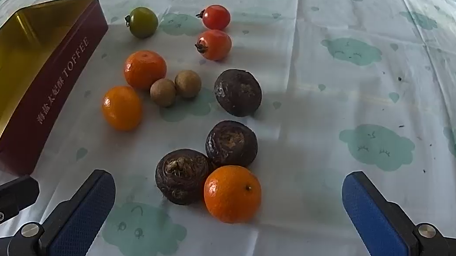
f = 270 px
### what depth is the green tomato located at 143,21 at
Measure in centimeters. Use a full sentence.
Relative to the camera, the green tomato located at 143,21 sits at a depth of 29.5 cm.

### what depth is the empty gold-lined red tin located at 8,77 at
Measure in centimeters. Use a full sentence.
Relative to the camera, the empty gold-lined red tin located at 8,77 sits at a depth of 28.9 cm.

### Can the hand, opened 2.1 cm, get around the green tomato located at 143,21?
no

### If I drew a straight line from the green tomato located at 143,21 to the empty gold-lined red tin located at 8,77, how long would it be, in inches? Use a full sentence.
As the crow flies, the green tomato located at 143,21 to the empty gold-lined red tin located at 8,77 is 8.8 in.

